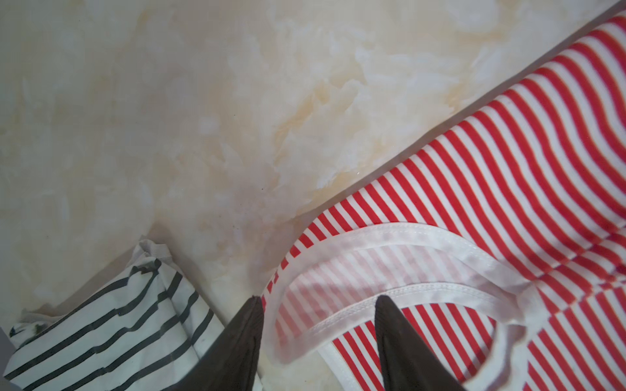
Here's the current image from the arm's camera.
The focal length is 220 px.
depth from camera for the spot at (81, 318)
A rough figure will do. 17 centimeters
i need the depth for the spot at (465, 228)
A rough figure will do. 14 centimeters
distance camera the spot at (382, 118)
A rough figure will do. 14 centimeters
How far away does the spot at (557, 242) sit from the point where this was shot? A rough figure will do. 13 centimeters
